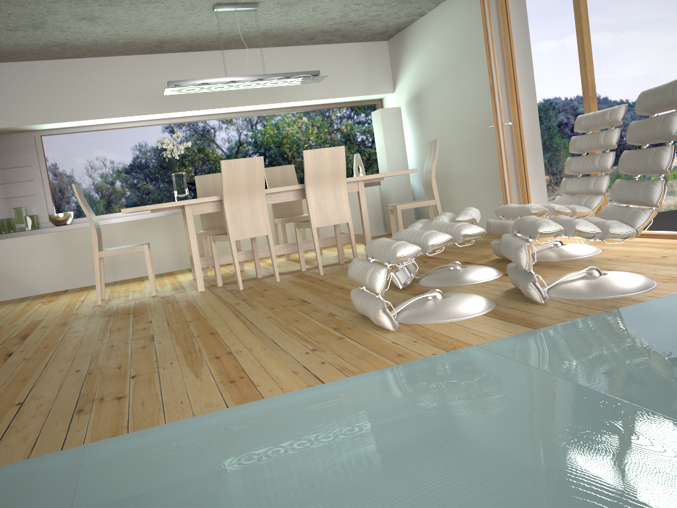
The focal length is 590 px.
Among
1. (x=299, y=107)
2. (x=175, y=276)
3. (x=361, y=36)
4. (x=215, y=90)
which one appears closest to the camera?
(x=215, y=90)

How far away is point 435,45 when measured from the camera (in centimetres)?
644

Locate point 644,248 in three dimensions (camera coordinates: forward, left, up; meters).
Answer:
(3.92, -2.05, -0.08)

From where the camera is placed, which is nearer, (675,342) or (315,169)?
(675,342)

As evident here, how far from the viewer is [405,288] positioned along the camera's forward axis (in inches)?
146

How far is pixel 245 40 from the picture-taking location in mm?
6555

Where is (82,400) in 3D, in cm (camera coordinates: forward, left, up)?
(231, 101, -65)

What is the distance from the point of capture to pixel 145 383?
2.43 meters

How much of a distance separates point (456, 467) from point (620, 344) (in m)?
1.02

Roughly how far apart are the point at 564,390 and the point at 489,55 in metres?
3.57

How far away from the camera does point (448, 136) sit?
648cm

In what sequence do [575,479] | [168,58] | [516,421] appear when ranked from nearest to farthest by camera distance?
[575,479]
[516,421]
[168,58]

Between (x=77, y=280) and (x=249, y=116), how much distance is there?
9.23ft

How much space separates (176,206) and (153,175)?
2320 millimetres

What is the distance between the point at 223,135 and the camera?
7282 mm

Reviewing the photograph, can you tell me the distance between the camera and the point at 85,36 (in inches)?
221

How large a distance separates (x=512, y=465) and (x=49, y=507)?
114cm

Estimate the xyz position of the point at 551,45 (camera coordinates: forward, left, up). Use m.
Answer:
(18.29, -6.63, 5.94)

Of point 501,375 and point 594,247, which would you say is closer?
point 501,375

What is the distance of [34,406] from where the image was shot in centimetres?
232

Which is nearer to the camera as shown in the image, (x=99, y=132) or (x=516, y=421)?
(x=516, y=421)

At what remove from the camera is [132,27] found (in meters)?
5.54

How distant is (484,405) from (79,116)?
5.92 meters
